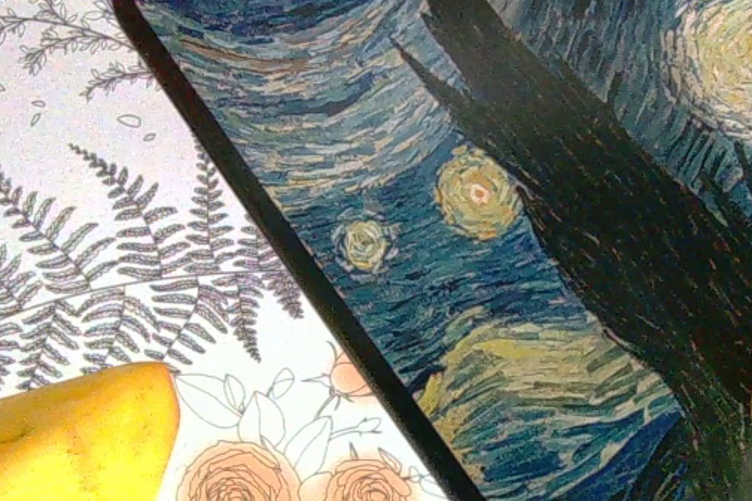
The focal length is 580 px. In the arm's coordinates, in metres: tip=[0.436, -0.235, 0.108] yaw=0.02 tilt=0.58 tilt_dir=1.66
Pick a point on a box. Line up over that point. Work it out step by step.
Box: pixel (566, 114)
Going straight down, the gripper lands at: (465, 381)
Offset right in the picture ≈ 0.018 m
Offset up in the picture ≈ 0.045 m
Picture right, in the arm's axes = (cos(yaw), sin(yaw)) = (cos(0.02), sin(0.02)) = (1.000, 0.020)
Picture up, in the arm's axes = (-sin(yaw), cos(yaw)) = (-0.020, 1.000)
Move = offset right × picture right + offset up × picture up = 0.018 × (1.000, 0.020) + 0.045 × (-0.020, 1.000) = (0.017, 0.045) m
New position = tip + move = (0.436, -0.235) + (0.017, 0.045) = (0.453, -0.190) m
Distance to move = √(0.017² + 0.045²) = 0.048 m
Lined up before moving (within 0.02 m)? 0.048 ≥ 0.02, so no
